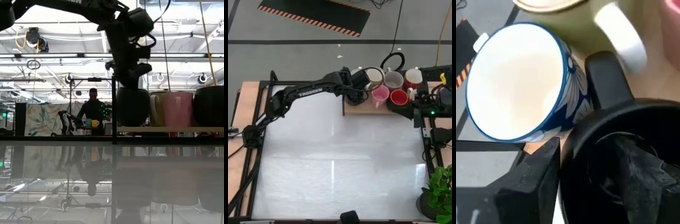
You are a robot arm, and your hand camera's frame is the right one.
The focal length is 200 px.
offset fingertips→the black mug at [661, 130], gripper frame, all three axes
Use centimetres.
right by 5, up by 0 and forward by 2
